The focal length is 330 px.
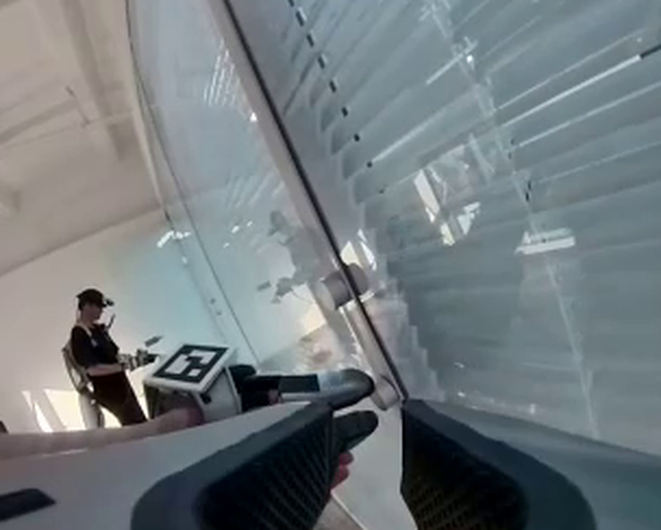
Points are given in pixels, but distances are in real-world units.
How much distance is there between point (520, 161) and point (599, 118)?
0.040 meters

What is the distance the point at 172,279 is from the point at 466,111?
450.8 centimetres

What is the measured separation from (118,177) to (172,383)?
4429mm

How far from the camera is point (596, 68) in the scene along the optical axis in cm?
8.3

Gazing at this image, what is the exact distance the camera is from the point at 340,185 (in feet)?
0.860

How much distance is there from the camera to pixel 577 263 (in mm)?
123

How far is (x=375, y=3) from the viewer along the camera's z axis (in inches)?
6.04

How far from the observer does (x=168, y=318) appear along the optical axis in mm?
4016

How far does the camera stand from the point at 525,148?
0.123 m

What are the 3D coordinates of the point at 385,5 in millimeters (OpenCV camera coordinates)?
(27, -143, 149)

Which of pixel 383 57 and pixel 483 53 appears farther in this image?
pixel 383 57

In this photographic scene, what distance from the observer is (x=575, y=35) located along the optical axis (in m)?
0.084

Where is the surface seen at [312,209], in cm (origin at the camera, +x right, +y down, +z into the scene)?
(-1.6, -4.7, 27.6)

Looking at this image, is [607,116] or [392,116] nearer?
[607,116]

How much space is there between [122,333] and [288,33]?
441.2cm

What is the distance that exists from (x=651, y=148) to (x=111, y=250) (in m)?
4.683

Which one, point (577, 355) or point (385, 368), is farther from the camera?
point (385, 368)

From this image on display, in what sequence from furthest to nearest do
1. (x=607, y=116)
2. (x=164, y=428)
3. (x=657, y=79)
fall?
(x=164, y=428), (x=607, y=116), (x=657, y=79)

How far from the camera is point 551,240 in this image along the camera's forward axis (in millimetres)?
130

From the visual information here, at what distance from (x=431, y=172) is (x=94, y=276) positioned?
4.577 metres

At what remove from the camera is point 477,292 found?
0.604 feet

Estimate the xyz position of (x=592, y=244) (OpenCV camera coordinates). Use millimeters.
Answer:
(110, -7, 113)

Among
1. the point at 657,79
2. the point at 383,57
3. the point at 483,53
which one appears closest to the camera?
the point at 657,79
